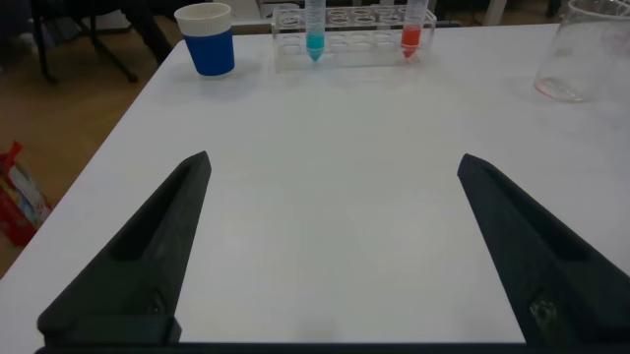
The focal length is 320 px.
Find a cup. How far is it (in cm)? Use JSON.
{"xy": [204, 19], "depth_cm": 41.8}
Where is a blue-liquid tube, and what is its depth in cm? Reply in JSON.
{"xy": [313, 16], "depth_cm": 45.4}
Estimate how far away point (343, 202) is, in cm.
30.6
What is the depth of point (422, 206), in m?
0.299
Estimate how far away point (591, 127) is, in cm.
38.2
